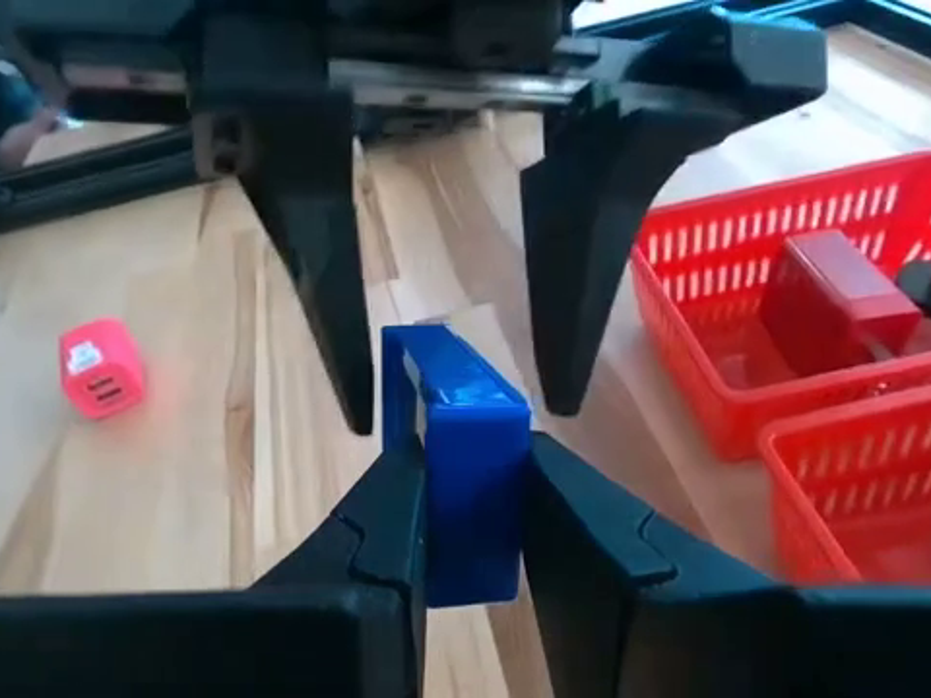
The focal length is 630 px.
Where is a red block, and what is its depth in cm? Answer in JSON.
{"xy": [101, 361], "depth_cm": 31.7}
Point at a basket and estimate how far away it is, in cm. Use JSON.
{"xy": [898, 468], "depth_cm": 21.3}
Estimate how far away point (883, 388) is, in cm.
20.9
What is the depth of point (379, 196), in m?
0.446
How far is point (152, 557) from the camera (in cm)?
27.1
